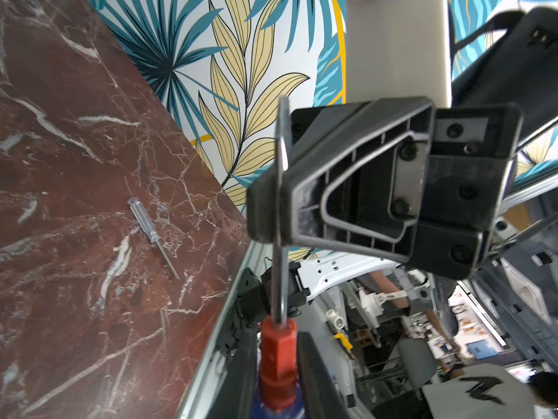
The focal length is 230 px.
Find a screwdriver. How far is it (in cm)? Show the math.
Position in the image: (135, 204)
Edge pixels: (132, 197), (174, 276)
Apparent span = √((174 - 132)² + (276 - 197)²) = 89 px
Physical span ≈ 13.8 cm
Depth = focal length × physical span / apparent span = 230 × 13.8 / 89 = 35.7 cm
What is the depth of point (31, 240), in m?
0.254
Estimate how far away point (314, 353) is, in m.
0.072
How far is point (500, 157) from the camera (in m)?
0.093
